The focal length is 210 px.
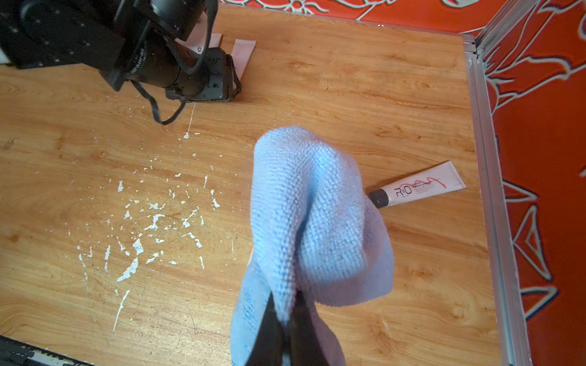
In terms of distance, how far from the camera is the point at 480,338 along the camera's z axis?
11.21 inches

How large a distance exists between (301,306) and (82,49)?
0.278 meters

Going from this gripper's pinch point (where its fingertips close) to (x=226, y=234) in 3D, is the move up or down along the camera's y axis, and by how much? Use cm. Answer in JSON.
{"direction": "down", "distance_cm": 3.5}

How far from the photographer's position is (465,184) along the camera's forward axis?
359 millimetres

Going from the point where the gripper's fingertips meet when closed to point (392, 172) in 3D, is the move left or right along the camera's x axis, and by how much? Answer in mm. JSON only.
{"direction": "right", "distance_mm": 189}

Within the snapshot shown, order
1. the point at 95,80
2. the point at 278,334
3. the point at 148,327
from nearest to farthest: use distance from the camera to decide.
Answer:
the point at 278,334 < the point at 148,327 < the point at 95,80

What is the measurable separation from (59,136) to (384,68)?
0.679 metres

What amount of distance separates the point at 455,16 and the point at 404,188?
441 millimetres

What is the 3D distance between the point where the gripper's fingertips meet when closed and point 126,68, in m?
0.285

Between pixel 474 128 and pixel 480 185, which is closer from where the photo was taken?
pixel 480 185

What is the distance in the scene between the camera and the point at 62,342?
28.8cm

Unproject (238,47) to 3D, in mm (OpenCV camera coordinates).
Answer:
(-111, -280, 470)

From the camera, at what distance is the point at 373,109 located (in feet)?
1.363

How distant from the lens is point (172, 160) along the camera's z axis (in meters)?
0.381

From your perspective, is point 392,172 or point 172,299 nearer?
point 172,299

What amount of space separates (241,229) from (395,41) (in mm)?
520

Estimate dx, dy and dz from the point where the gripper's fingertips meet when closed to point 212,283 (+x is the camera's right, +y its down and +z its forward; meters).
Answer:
(-0.113, 0.099, 0.216)

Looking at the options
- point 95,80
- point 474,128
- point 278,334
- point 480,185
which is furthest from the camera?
point 95,80

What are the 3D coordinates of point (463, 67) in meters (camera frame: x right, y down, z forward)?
(0.387, -0.226, 0.448)

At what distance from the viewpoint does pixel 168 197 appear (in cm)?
35.7

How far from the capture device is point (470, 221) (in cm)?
33.8

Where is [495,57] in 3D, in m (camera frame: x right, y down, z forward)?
(0.482, -0.259, 0.470)

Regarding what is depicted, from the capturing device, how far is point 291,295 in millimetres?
70

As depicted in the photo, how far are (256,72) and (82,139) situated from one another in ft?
1.196

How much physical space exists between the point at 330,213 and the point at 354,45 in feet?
1.682

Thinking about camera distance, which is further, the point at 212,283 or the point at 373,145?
the point at 373,145

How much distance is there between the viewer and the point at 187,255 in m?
0.325
